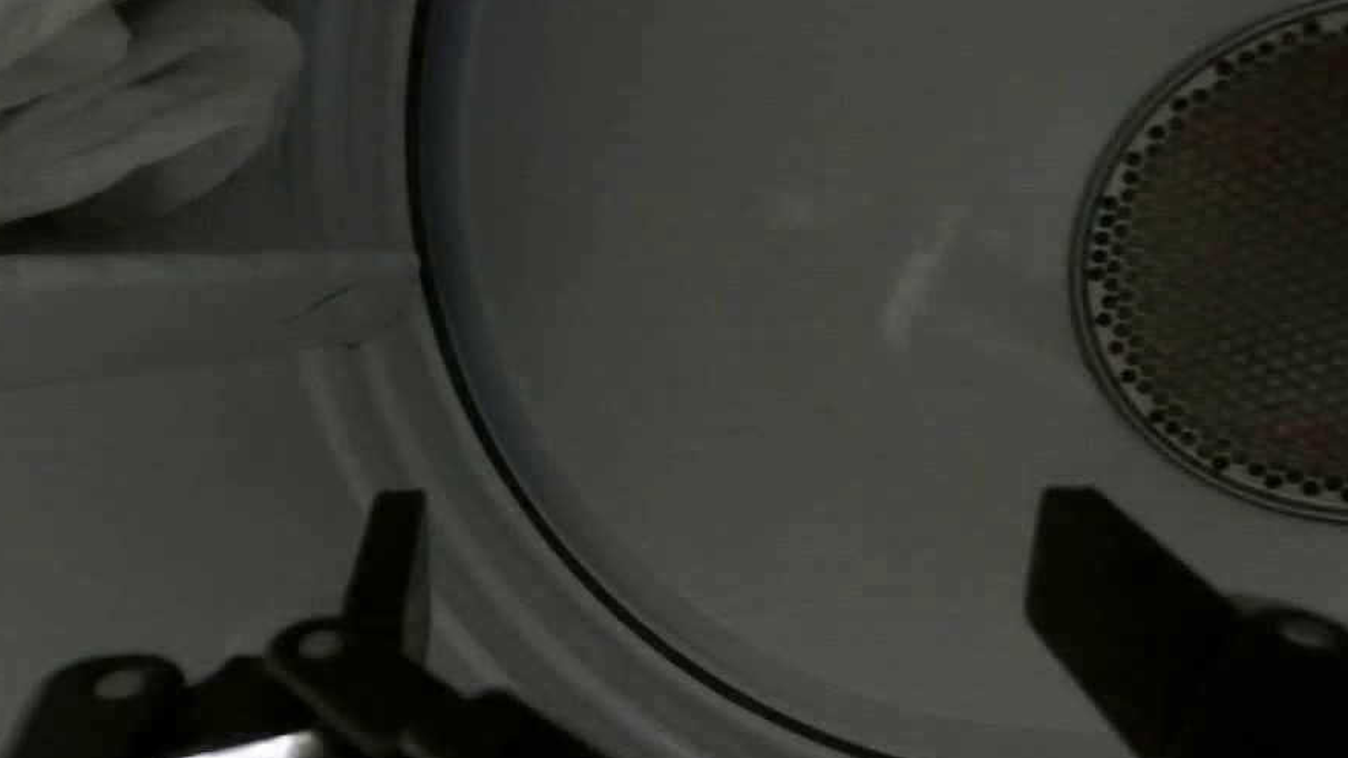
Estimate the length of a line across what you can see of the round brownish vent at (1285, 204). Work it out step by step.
Actual size ≈ 20.5 cm
Edge pixels: (1285, 14), (1285, 509)
Apparent size = 509 - 14 = 495 px
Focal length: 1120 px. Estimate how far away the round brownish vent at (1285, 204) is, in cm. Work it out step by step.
Distance = focal length · actual size / apparent size = 1120 · 20.5 / 495 = 46.4 cm
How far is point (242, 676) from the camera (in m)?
0.116
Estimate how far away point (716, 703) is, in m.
0.575
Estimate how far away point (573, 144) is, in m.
0.580
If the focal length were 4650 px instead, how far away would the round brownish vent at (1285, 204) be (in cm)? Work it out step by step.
Distance = focal length · actual size / apparent size = 4650 · 20.5 / 495 = 192.6 cm
